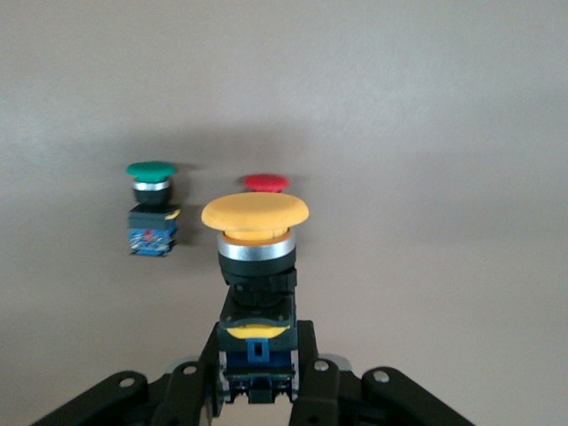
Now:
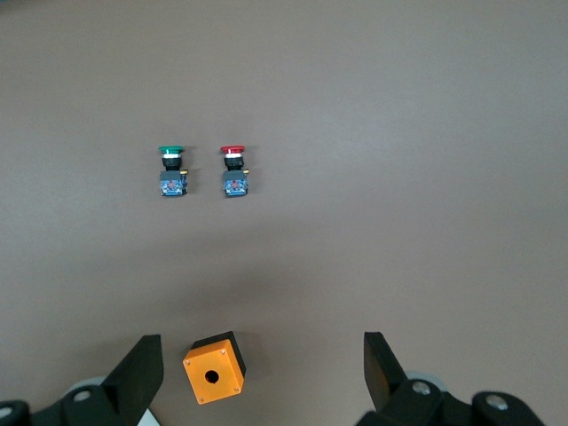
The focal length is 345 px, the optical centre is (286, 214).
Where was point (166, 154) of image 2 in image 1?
[141, 184]
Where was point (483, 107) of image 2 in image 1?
out of view
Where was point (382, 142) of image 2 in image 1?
[521, 197]
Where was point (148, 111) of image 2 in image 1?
[111, 91]
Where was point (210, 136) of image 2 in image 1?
[225, 151]
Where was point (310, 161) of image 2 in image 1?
[394, 215]
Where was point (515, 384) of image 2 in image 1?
out of view
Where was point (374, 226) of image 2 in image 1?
[474, 323]
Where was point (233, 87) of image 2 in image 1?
[278, 65]
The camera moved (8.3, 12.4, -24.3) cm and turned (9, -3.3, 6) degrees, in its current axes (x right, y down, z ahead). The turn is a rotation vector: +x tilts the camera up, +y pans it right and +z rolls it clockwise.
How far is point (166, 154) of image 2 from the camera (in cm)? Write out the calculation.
Same point in image 1: (141, 184)
Lens distortion: small
Without the rotation = (141, 184) rotated by (-9, 3.3, -6) degrees = (164, 252)
Shift in y = 252 - 154 = 98 px
Pixels from centre = 252 - 214 = 38 px
Depth = (focal length · move down - pixels from centre · move ahead) / shift = (345 · 12.4 - 38 · (-24.3)) / 98 = (4278 - (-923.4)) / 98 = 5201.4 / 98 = 53.1 cm
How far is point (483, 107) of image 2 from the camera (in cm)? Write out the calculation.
Same point in image 1: out of view, so can't triangulate
Depth ≈ 53.8 cm
